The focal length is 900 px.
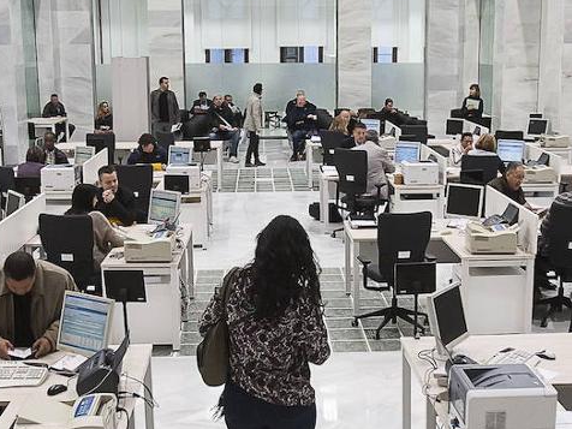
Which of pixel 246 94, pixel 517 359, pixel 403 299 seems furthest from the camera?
pixel 246 94

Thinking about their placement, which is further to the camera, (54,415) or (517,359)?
(517,359)

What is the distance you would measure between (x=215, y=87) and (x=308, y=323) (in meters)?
18.4

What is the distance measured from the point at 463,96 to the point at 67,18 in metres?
9.29

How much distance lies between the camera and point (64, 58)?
66.8 feet

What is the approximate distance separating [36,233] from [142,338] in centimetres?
174

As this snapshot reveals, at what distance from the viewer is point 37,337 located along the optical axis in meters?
5.45

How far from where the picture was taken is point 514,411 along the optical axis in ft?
13.7

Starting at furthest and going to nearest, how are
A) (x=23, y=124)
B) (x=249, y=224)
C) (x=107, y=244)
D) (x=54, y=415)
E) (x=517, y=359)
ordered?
(x=23, y=124), (x=249, y=224), (x=107, y=244), (x=517, y=359), (x=54, y=415)

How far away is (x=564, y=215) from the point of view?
8118 millimetres

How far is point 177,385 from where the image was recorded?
7131 millimetres

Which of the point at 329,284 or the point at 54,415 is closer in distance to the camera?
the point at 54,415

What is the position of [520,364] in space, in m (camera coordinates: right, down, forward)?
(1.15, 0.74, 4.51)

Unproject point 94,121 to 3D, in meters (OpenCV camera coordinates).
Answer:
(-4.32, -2.09, 20.19)

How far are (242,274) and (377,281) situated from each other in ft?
14.7

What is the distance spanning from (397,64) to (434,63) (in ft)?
3.21

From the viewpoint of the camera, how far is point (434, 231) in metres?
8.84

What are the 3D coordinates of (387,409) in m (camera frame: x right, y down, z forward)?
(0.74, 1.43, 6.72)

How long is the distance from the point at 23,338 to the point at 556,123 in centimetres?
1230

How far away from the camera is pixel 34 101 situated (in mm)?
19622

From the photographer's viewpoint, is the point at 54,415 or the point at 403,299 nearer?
the point at 54,415

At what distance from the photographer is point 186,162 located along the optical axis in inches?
454

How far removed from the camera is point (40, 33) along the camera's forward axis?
19.8m
